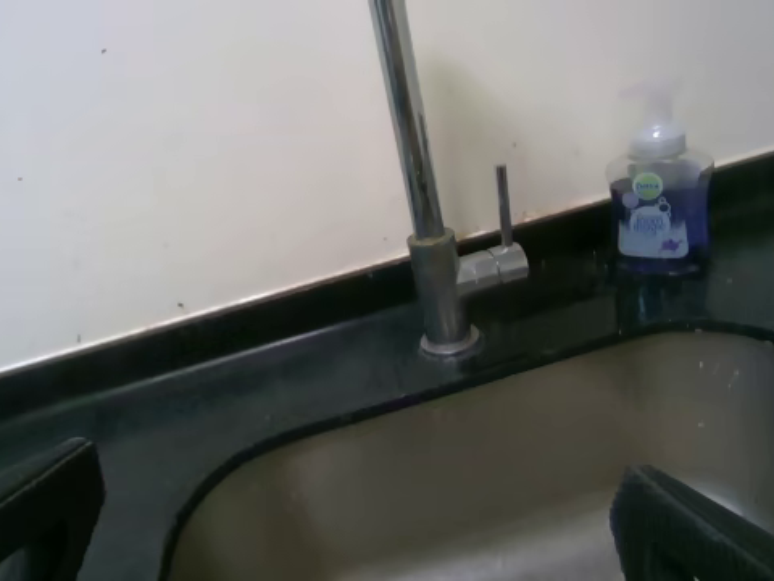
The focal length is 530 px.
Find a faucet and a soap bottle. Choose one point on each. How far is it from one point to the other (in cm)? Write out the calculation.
Faucet: pixel (450, 276), depth ≈ 42.1 cm
Soap bottle: pixel (658, 176), depth ≈ 46.9 cm
Offset across the image ≈ 21.5 cm
Depth offset = 46.9 - 42.1 = 4.8 cm
Total distance = √(offset across the image² + depth offset²) = √(21.5² + 4.8²) = 22.0 cm
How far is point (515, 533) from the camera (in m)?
0.415
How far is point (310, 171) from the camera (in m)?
0.489
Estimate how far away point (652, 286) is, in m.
0.470
